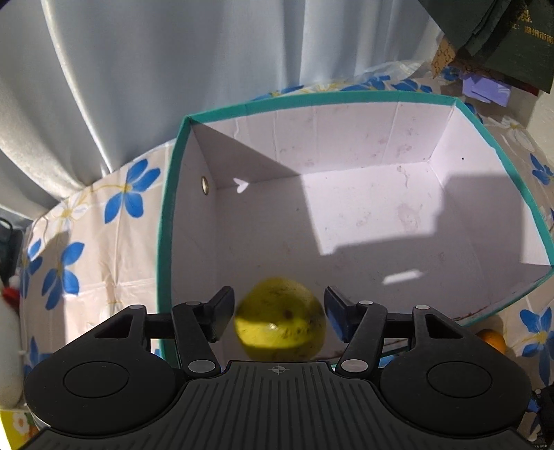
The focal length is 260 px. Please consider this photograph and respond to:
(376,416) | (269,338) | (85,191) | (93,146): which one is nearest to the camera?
(376,416)

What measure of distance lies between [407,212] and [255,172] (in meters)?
0.177

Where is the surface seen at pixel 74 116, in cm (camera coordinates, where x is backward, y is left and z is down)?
(-23.4, 26.2, -14.6)

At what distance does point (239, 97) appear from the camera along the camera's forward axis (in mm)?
377

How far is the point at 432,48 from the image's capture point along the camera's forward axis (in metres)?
0.397

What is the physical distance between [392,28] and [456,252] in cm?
41.2

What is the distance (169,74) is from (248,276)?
0.281m

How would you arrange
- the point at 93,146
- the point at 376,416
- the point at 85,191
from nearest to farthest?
1. the point at 376,416
2. the point at 93,146
3. the point at 85,191

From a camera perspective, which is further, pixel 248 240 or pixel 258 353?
pixel 248 240

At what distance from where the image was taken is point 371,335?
0.075 meters

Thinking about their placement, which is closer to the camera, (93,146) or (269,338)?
(269,338)

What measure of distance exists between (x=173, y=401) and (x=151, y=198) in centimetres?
30.1

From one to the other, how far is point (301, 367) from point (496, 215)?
253mm

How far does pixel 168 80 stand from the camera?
11.33 inches

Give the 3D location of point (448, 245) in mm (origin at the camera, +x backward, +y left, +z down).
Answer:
(-239, -189, 19)

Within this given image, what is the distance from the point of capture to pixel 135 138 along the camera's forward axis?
0.324 metres

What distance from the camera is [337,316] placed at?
0.375ft

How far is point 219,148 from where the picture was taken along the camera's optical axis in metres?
0.248

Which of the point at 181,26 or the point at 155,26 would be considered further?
the point at 181,26

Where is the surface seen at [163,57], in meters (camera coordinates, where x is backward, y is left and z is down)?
(-0.257, 0.146, -0.220)

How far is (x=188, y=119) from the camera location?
20.8 cm

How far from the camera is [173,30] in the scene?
23.3cm

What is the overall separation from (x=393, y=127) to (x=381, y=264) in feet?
0.487
